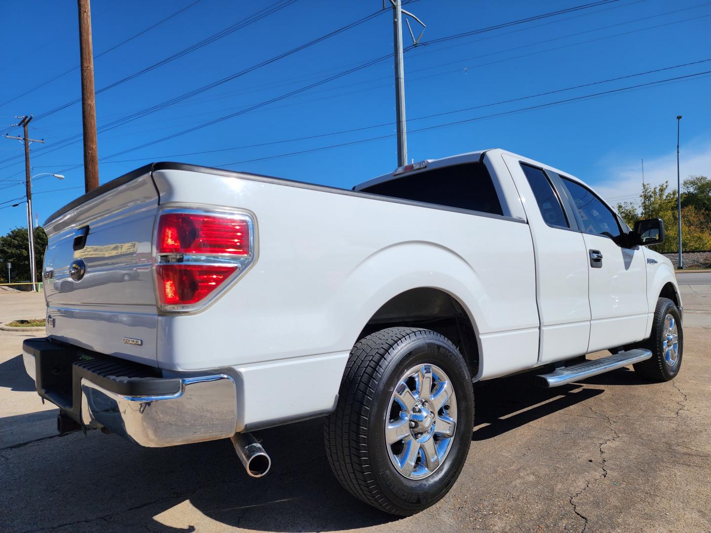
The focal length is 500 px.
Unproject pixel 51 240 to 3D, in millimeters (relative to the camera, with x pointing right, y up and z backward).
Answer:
(-1882, 164, -3119)

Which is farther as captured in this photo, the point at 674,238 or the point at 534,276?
the point at 674,238

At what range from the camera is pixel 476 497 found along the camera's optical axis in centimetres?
266

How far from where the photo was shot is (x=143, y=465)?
3.22 meters

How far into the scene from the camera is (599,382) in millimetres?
5305

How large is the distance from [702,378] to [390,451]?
4.56 m

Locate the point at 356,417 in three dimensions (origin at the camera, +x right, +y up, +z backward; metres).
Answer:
(0.00, -0.65, -2.19)

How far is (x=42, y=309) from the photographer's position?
57.8 ft

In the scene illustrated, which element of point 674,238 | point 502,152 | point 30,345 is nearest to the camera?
point 30,345

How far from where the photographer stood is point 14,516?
253cm

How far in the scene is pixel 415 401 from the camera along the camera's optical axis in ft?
8.13

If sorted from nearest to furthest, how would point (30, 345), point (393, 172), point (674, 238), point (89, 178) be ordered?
1. point (30, 345)
2. point (393, 172)
3. point (89, 178)
4. point (674, 238)

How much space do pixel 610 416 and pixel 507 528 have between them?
2162 millimetres

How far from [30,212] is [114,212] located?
39136 millimetres

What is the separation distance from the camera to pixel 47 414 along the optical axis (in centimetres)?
445

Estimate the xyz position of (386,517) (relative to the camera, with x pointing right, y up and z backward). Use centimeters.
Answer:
(15, -122, -245)

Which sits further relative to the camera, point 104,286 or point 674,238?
point 674,238

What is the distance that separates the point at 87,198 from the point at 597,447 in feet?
11.2

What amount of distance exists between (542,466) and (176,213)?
2.57 m

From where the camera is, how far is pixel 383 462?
2248 mm

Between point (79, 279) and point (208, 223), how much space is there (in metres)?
1.11

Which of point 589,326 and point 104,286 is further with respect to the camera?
point 589,326

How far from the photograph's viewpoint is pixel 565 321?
3.53 meters
